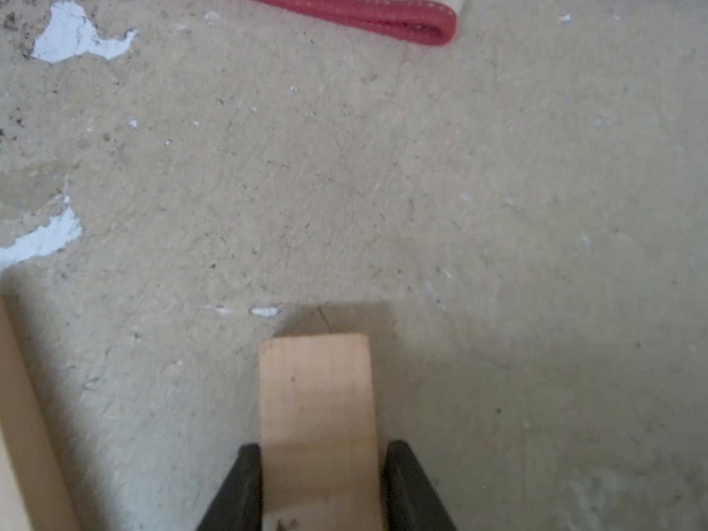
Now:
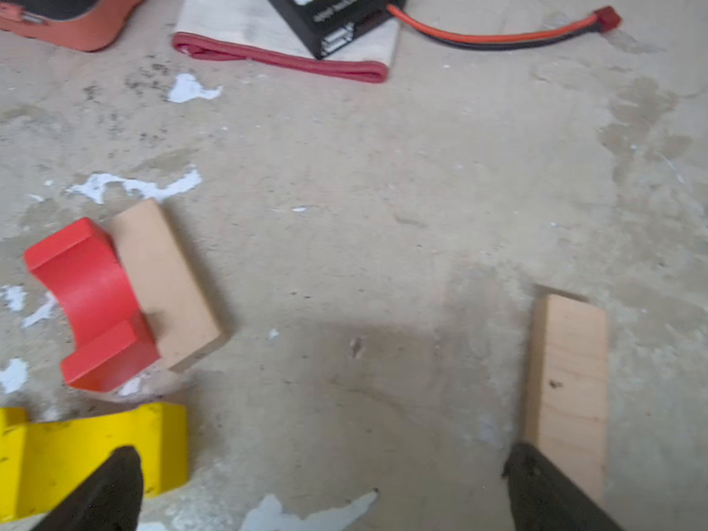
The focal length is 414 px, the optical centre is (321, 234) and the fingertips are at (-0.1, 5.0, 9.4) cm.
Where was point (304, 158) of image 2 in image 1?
[282, 198]
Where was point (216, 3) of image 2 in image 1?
out of view
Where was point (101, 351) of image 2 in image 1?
out of view
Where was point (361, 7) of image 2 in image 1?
out of view
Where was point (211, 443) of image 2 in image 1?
out of view
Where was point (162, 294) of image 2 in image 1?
out of view
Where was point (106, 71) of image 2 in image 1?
out of view
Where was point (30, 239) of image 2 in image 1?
out of view
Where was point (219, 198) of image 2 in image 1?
[111, 273]
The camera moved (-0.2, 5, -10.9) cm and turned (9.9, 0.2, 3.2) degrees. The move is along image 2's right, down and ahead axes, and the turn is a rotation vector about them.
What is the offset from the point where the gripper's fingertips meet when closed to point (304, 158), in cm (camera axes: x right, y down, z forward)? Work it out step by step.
Same point in image 1: (282, 198)
Lens distortion: small
Without the rotation = (282, 198) rotated by (-9.9, -0.2, -3.2) degrees = (281, 272)
Shift in y = 272 − 158 = 114 px
Pixels from centre = 272 − 234 = 38 px
Depth = (focal length × move down − pixels from centre × move ahead) / shift = (414 × 5 − 38 × (-10.9)) / 114 = (2070 − (-414.2)) / 114 = 2484.2 / 114 = 21.8 cm
Right of the camera ≈ -0.9 cm
Down from the camera ≈ -3.7 cm
Offset = (right, down, depth) − fingertips = (-0.9, -3.7, 21.8) − (-0.1, 5.0, 9.4) = (-0.8, -8.7, 12.4) cm
Is that point where the fingertips would close? no
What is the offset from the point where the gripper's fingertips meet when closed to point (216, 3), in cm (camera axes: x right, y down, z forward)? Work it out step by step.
Same point in image 1: out of view, so can't triangulate
Estimated depth ≈ 25.4 cm
Right of the camera ≈ -6.5 cm
Down from the camera ≈ -13.3 cm
Offset = (right, down, depth) − fingertips = (-6.5, -13.3, 25.4) − (-0.1, 5.0, 9.4) = (-6.4, -18.3, 16.0) cm
Is that point where the fingertips would close? no
